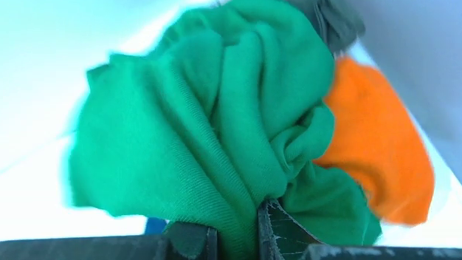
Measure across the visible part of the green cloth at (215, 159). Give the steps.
Actual size ≈ 10.5 cm
Endpoints: (111, 213), (323, 104)
Apparent size = √((323 − 111)² + (213 − 104)²) = 238 px
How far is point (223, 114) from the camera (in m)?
0.125
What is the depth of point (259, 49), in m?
0.141
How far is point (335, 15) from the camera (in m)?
0.319
